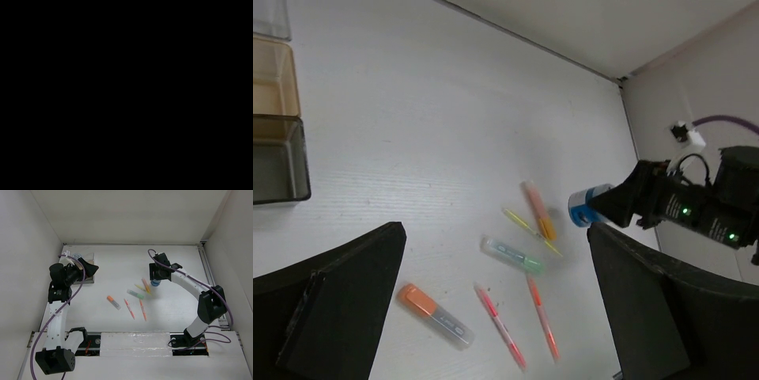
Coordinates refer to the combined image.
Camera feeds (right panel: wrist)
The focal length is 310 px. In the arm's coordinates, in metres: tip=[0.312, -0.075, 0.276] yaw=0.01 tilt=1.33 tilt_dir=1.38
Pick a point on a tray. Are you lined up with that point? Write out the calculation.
Tray: pixel (276, 158)
Where the gripper would land, going straight down: (355, 276)
Error right in the picture ≈ -0.098 m
Error up in the picture ≈ 0.114 m
Picture right, in the arm's axes = (cos(yaw), sin(yaw)) = (cos(0.01), sin(0.01)) = (1.000, 0.010)
Picture up, in the arm's axes = (-sin(yaw), cos(yaw)) = (-0.010, 1.000)
Move = error right * picture right + error up * picture up = -0.098 * (1.000, 0.010) + 0.114 * (-0.010, 1.000) = (-0.099, 0.113) m
Target = tip + move = (0.312, -0.075) + (-0.099, 0.113) = (0.213, 0.038) m
Length of the move = sqrt((-0.099)^2 + 0.113^2) = 0.150 m
Lined up (within 0.02 m)? 0.150 >= 0.02, so no
